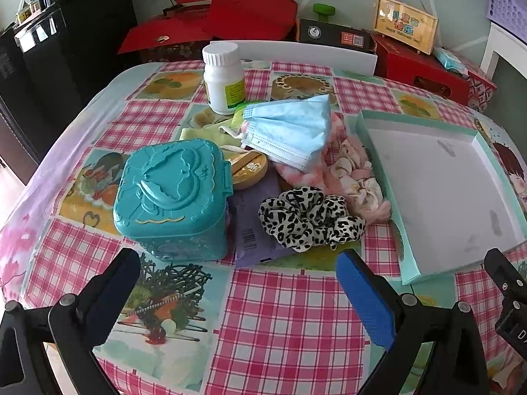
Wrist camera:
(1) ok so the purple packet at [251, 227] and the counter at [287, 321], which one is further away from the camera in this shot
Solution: the purple packet
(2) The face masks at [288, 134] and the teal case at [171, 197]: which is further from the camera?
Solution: the face masks
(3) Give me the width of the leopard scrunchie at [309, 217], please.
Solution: 5.2 centimetres
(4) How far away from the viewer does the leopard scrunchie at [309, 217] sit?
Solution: 19.2 centimetres
